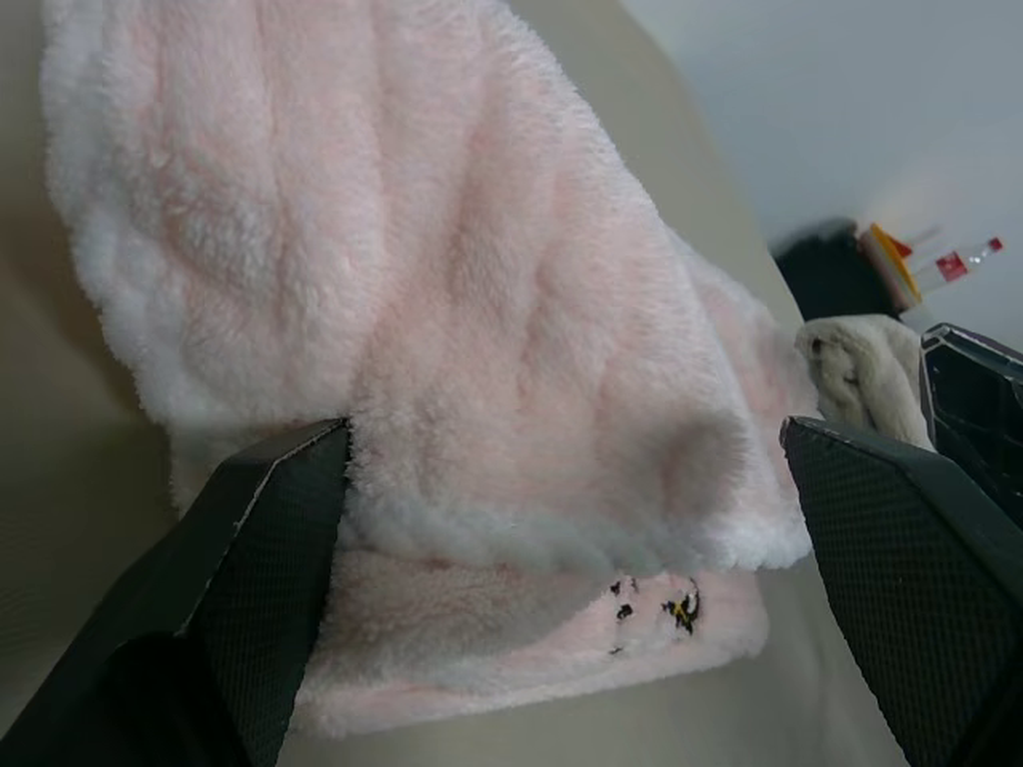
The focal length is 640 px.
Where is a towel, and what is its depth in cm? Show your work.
Position in the image: (446, 320)
Endpoints: (166, 427), (658, 216)
Apparent size = √((658 - 166)² + (427 - 216)²) = 535 px
Physical size ≈ 8.3 cm
Distance from the camera = focal length · physical size / apparent size = 640 · 8.3 / 535 = 9.9 cm
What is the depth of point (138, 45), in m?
0.08
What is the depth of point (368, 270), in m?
0.09
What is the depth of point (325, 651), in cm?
8.8
